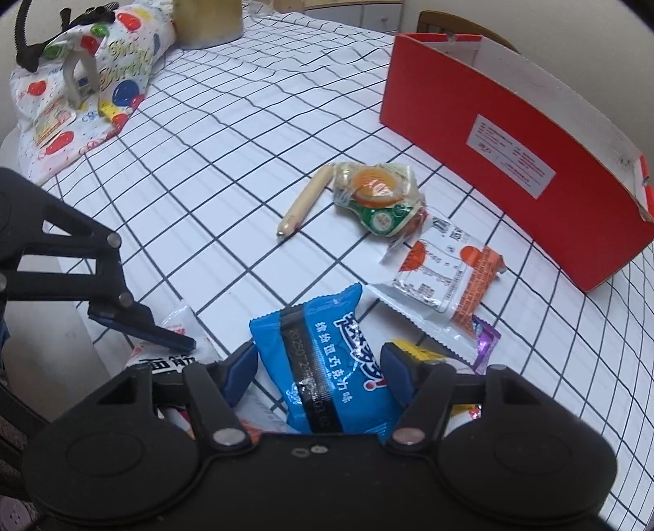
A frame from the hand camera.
Which is nearest the camera out of the blue snack packet at pixel 323,360 and the red box at pixel 511,151? Use a full sentence.
Of the blue snack packet at pixel 323,360 and the red box at pixel 511,151, nearest the camera position is the blue snack packet.
Which is nearest the camera out of point 463,129 and point 251,155? Use a full sentence.
Of point 463,129 and point 251,155, nearest the camera position is point 463,129.
Which is nearest the camera out of the white-orange packet at pixel 446,278 and the green wrapper at pixel 380,196? Use a full sentence.
Of the white-orange packet at pixel 446,278 and the green wrapper at pixel 380,196, nearest the camera position is the white-orange packet.
Which is nearest the camera out of point 173,363 and the sausage stick at pixel 305,204? Use a full sentence.
Of point 173,363 and the sausage stick at pixel 305,204, nearest the camera position is point 173,363.
Which is nearest the camera out of point 216,237 and point 316,392? Use a full sentence.
Of point 216,237 and point 316,392, nearest the camera position is point 316,392.
Which is nearest the camera out of point 255,156 and point 528,293? Use a full sentence.
Of point 255,156 and point 528,293, nearest the camera position is point 528,293.
